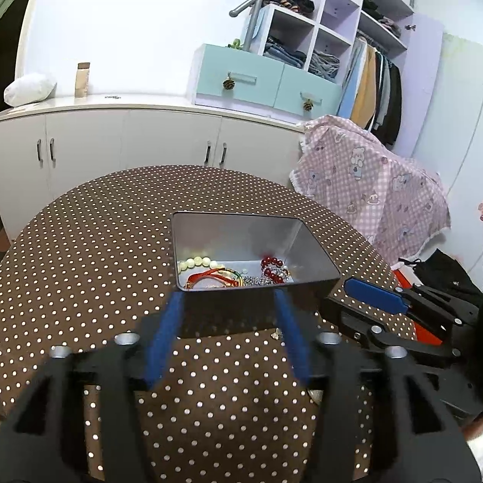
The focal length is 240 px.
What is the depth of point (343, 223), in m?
0.419
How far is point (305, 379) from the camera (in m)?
0.060
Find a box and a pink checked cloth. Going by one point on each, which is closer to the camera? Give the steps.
Box: pixel (236, 241), depth ~ 25.4 cm
Pink checked cloth: pixel (382, 192), depth ~ 69.7 cm
Compare the depths: 25.4 < 69.7
Closer: box
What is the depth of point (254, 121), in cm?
92.3
